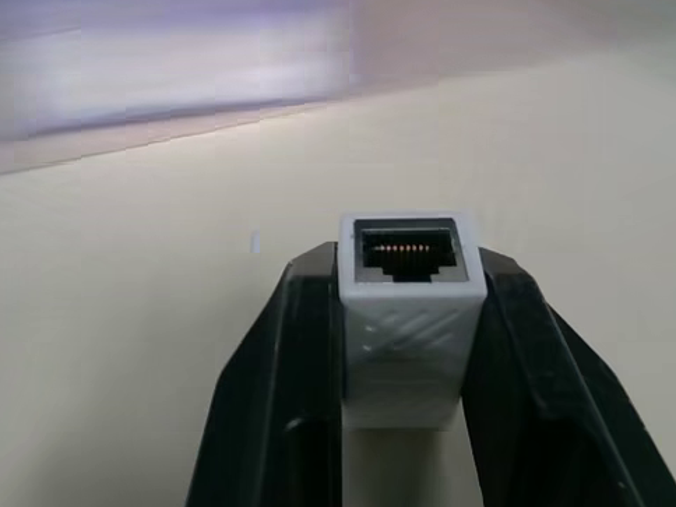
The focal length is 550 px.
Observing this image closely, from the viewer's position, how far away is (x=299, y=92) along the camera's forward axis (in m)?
0.171

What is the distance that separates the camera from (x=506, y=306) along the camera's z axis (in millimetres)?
71

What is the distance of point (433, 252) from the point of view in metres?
0.080

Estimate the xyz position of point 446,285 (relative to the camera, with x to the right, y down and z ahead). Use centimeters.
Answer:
(1.5, 0.4, 7.4)

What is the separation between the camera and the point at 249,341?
0.069m

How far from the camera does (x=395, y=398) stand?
8.7 cm

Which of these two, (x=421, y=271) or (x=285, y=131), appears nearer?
(x=421, y=271)

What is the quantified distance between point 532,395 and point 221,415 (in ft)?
0.115

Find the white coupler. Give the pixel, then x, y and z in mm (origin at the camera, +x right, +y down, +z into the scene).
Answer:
[408, 302], at (9, 7, 74)

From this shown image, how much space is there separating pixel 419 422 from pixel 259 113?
0.107 metres

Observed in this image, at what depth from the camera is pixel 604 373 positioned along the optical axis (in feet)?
0.213

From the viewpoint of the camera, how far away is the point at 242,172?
0.147 metres

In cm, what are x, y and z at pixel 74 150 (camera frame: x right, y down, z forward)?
(-7.1, -2.8, 14.9)

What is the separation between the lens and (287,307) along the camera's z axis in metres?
0.071

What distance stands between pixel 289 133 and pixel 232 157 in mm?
18

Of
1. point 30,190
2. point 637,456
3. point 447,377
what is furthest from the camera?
point 30,190

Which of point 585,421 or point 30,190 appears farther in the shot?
point 30,190
